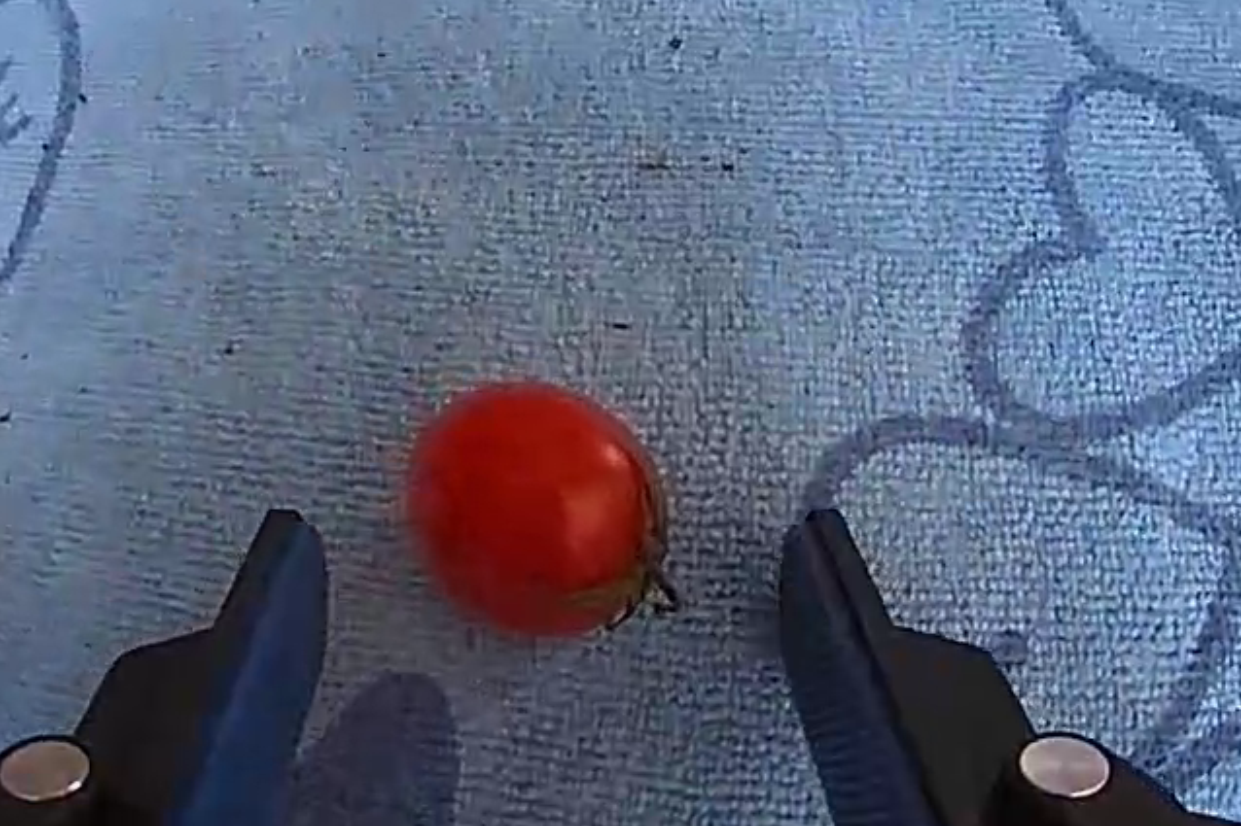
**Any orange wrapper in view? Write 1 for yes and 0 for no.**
0

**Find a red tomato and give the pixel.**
(539, 512)

